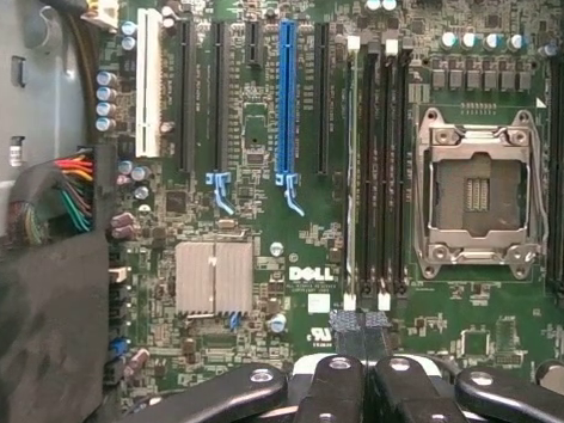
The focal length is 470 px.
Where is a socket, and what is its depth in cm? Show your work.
Location: (477, 192)
Opposite edges: (477, 126), (477, 264)
Size in pixels = 264 - 126 = 138 px
Physical size ≈ 8.5 cm
Depth = focal length * physical size / size in pixels = 470 * 8.5 / 138 = 28.9 cm
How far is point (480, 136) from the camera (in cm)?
28.6
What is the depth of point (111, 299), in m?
0.281
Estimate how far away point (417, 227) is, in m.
0.289
